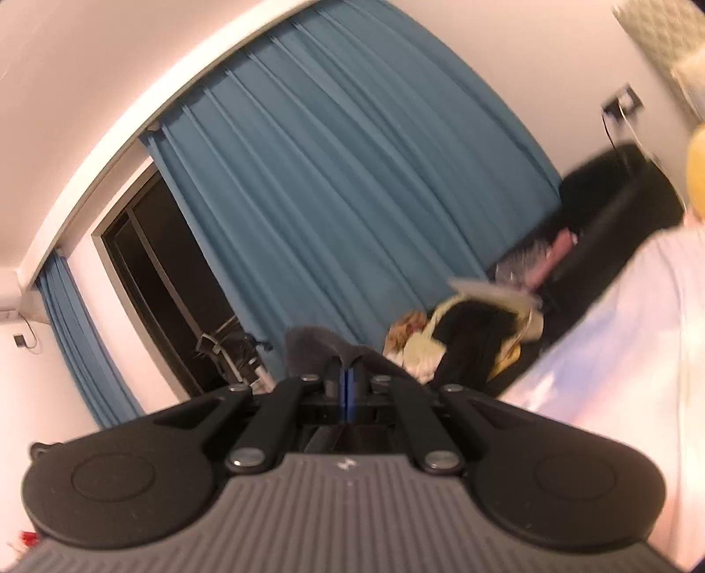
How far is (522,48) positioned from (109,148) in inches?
88.68

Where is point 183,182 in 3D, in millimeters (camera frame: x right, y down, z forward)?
(-860, -539, 1528)

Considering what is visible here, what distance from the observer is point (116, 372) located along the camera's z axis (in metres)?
1.616

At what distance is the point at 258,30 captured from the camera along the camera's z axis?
1393 millimetres

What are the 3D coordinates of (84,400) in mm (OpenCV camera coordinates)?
(-1706, 758, 1536)

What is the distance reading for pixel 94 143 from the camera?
148.7 cm

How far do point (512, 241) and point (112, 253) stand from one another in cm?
237.3

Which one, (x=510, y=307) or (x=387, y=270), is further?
(x=387, y=270)

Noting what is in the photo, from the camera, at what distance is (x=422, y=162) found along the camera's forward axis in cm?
143.8

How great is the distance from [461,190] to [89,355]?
234.9cm

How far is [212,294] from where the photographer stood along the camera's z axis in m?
1.686

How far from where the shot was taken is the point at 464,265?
1.433m

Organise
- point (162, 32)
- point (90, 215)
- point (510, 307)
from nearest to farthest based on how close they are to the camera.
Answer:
point (510, 307) < point (162, 32) < point (90, 215)

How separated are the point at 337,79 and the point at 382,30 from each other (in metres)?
0.448

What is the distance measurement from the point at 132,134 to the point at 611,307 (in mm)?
2161

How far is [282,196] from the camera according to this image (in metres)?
1.484

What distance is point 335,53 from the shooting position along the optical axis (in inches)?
57.30

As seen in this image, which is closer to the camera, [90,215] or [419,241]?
[419,241]

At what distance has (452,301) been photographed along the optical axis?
3.636 ft

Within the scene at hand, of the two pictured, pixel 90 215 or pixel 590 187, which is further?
pixel 90 215

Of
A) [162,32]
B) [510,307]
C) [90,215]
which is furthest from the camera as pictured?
[90,215]

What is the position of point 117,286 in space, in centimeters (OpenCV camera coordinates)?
(-142.8, 1.3, 170.2)

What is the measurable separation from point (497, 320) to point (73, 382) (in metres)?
2.443
